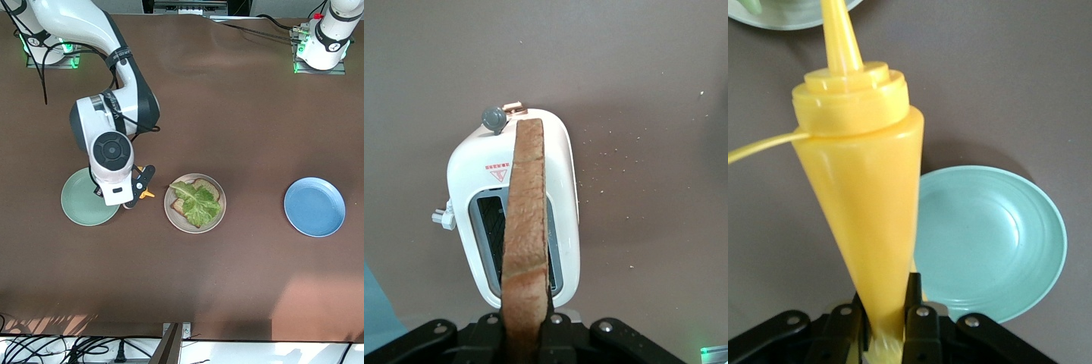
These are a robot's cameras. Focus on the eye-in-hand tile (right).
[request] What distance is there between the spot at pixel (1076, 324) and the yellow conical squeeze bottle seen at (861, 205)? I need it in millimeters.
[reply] 386 mm
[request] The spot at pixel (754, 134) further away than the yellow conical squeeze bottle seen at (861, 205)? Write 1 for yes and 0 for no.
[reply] 1
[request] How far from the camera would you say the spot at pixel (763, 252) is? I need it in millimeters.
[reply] 334 mm
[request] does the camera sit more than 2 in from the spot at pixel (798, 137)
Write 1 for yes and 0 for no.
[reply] 1
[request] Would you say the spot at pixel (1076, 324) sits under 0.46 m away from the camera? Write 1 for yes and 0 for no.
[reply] 1
